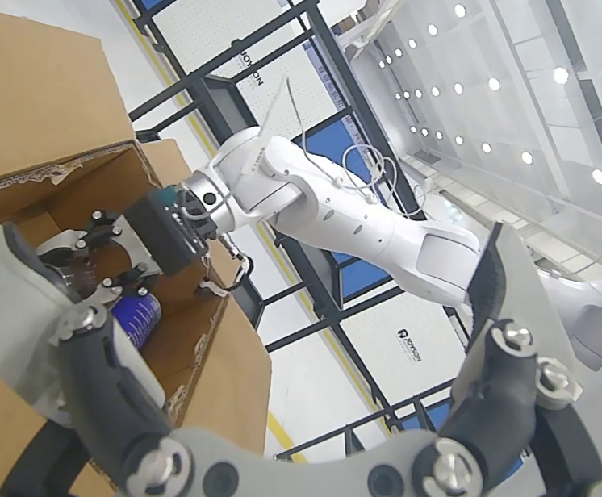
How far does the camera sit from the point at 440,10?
5631 mm

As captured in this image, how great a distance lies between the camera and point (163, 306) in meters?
0.530

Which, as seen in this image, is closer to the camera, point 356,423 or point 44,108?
point 44,108

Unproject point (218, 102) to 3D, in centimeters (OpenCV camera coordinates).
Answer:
(-20.9, -36.7, 94.6)

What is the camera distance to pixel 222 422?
0.379 m

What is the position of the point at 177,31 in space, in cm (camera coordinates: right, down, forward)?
(-93.4, -162.2, 273.8)

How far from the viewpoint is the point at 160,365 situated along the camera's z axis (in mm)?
419

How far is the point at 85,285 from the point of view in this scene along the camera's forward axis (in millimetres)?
378

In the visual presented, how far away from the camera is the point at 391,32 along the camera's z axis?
597.9 centimetres

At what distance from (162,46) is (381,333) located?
2864mm

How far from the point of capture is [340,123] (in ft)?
9.691

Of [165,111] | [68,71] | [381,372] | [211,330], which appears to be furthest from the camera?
[381,372]

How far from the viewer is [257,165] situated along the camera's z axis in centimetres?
42.2

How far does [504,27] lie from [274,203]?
6.199 meters

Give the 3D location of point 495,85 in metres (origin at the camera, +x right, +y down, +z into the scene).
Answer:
(3.058, -2.545, 5.730)

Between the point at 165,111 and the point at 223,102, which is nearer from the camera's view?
the point at 223,102

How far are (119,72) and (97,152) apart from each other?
7.230 ft

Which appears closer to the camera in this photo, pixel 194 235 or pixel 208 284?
pixel 194 235

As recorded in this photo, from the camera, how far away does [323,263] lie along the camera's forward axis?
122.6 centimetres

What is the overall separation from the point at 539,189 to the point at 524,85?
1941mm

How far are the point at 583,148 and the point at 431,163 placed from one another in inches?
86.67

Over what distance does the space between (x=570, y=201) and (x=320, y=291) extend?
6340mm

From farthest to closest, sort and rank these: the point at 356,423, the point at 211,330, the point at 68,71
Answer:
the point at 356,423, the point at 211,330, the point at 68,71
